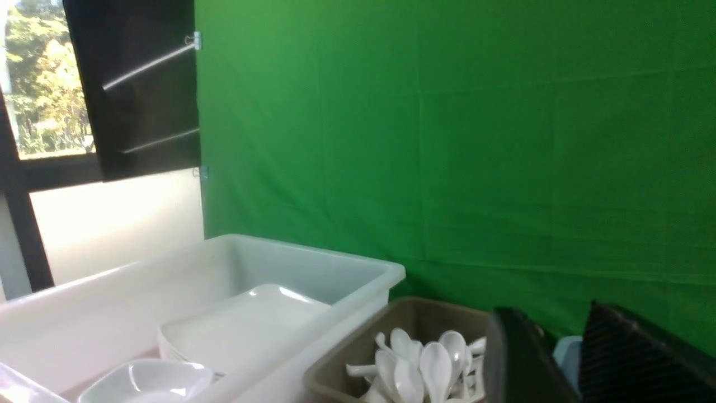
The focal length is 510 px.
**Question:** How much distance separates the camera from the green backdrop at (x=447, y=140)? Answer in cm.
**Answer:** 76.5

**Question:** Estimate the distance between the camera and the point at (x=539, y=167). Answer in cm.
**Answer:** 70.6

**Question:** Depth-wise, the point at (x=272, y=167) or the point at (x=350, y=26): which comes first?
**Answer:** point at (x=350, y=26)

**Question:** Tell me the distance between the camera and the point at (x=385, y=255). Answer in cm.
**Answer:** 85.7

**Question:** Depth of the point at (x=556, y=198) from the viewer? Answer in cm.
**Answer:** 70.2

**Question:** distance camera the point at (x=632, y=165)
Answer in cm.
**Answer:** 64.8

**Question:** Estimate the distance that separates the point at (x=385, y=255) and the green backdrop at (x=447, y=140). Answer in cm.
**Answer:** 22.3

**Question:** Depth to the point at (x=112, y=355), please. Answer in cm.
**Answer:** 78.0

